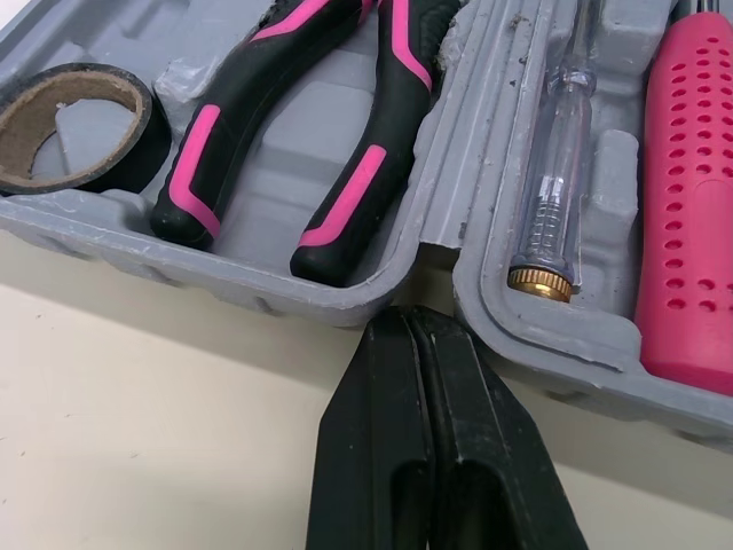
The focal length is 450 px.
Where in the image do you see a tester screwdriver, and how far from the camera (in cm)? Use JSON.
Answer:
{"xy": [554, 194], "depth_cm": 9.6}

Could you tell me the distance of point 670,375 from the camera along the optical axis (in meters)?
0.078

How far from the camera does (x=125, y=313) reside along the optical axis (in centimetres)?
10.4

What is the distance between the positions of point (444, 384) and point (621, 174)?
2.71 inches

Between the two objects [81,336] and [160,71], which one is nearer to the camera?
[81,336]

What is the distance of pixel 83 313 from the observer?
10.4 centimetres

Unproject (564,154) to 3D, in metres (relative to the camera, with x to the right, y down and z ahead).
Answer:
(0.043, -0.028, 0.101)

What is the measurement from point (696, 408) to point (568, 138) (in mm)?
62

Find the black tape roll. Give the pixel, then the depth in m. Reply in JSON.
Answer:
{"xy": [72, 125], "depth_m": 0.113}

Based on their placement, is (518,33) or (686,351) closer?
(686,351)

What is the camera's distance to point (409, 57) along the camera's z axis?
110 millimetres

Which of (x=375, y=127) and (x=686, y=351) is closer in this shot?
(x=686, y=351)

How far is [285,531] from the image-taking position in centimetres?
8.4

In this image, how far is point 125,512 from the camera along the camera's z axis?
0.086 metres

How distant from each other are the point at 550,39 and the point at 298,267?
0.285 ft

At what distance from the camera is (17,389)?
3.80 inches

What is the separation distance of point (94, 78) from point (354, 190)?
7.9 cm

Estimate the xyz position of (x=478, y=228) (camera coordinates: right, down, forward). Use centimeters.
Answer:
(2.0, -0.9, 8.5)

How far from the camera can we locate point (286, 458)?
90 mm
